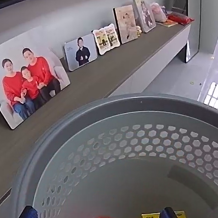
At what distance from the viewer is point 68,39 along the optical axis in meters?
0.96

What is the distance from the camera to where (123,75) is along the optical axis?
923mm

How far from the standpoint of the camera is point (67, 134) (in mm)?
211

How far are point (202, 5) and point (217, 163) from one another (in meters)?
2.11

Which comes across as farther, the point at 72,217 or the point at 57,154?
the point at 72,217

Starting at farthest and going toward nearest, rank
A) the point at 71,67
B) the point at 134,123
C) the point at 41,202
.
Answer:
the point at 71,67 → the point at 134,123 → the point at 41,202

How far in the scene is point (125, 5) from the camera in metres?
1.25

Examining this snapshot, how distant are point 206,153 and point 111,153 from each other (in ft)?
0.39

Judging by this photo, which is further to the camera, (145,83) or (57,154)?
(145,83)

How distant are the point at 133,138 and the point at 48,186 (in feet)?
0.40

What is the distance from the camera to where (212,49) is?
2.16 meters

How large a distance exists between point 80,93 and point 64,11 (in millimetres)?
363

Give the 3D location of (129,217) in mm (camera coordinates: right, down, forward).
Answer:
(31, 154, 305)

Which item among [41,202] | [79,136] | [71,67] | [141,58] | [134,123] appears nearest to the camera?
[41,202]

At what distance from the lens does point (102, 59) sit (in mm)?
1005

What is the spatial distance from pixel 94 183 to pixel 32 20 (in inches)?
26.91

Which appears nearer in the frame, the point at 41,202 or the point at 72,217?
the point at 41,202

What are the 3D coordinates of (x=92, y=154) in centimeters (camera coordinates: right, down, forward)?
(-1.8, 5.0, 25.4)

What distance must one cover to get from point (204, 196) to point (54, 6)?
0.82 meters

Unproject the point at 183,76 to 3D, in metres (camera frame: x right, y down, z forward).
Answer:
(0.586, -0.272, 1.737)

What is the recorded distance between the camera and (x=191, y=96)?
1.53 meters

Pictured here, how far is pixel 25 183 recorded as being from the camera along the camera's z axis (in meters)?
0.15

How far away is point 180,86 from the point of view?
1.62m
